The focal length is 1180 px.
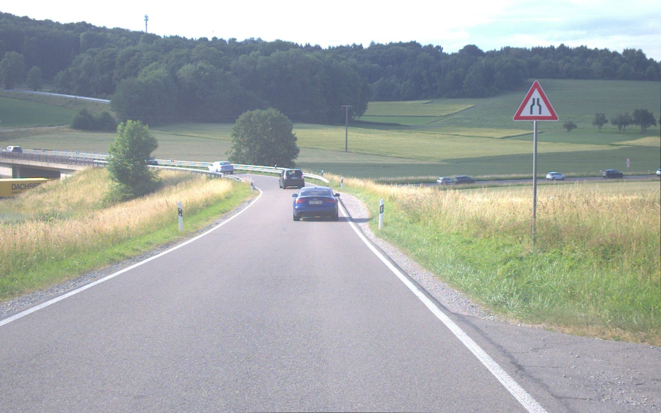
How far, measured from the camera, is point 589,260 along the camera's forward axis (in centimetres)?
1825

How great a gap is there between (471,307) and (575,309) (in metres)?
1.96

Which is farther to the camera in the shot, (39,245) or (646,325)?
(39,245)

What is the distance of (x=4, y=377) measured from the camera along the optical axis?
9.51 metres

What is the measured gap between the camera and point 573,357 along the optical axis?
422 inches

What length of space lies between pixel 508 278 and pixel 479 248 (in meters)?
8.65

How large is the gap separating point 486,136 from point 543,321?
840cm

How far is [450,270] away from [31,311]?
848 cm

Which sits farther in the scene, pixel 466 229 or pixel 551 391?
pixel 466 229

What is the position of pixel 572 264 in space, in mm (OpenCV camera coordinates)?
(3831, 966, 18485)

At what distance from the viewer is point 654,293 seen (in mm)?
13503

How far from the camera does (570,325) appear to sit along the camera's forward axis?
42.9 feet

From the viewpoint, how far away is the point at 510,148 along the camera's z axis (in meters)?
22.0

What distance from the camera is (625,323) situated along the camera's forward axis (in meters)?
12.5

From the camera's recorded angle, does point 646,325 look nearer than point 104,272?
Yes

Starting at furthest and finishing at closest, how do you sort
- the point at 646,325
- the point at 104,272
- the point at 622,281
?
1. the point at 104,272
2. the point at 622,281
3. the point at 646,325

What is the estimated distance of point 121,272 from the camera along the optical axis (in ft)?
69.5

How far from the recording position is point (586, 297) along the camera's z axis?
1409 centimetres

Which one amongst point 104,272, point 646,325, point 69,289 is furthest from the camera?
point 104,272

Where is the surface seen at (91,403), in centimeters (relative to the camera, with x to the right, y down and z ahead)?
(-165, 140, 825)

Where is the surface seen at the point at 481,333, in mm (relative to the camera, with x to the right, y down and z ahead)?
(1593, 1360, 12294)

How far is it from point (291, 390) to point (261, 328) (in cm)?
380

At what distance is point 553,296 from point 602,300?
5.75ft
